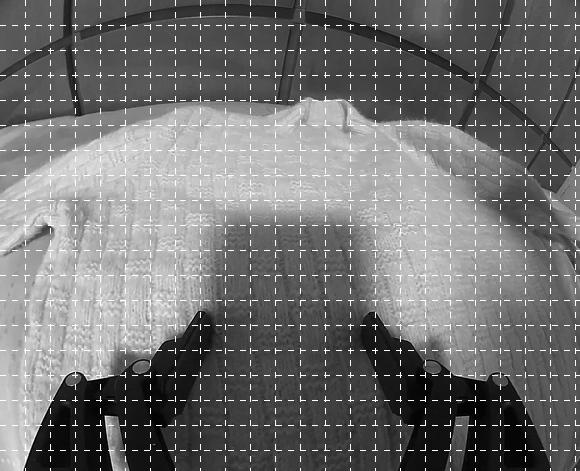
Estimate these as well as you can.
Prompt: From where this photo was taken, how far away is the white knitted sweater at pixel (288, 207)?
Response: 16.0 cm

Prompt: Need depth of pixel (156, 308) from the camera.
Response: 10.1 cm

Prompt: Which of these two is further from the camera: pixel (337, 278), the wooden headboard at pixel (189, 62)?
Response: the wooden headboard at pixel (189, 62)

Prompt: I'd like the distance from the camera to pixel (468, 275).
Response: 14.6 cm

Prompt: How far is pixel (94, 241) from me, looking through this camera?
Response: 11.6 cm

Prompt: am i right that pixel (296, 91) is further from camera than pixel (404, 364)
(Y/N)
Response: Y

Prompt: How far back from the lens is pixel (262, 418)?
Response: 7.9 cm

